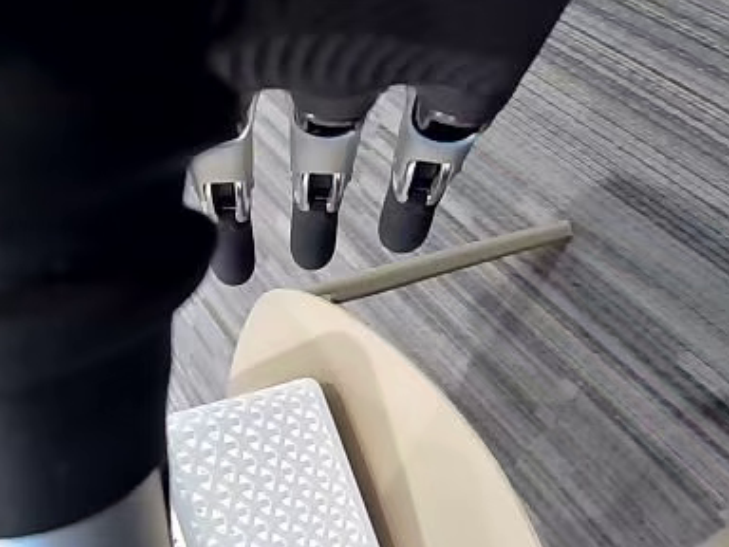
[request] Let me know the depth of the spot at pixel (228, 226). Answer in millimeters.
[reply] approx. 161 mm
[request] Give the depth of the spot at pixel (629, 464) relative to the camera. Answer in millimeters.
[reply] approx. 656 mm
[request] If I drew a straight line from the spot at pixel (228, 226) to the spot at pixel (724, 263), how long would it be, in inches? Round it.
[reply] approx. 22 in
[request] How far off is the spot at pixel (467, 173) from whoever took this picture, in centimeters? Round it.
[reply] approx. 77 cm
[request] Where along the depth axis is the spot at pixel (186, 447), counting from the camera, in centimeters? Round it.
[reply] approx. 37 cm
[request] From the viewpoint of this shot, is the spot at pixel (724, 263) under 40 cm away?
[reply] no
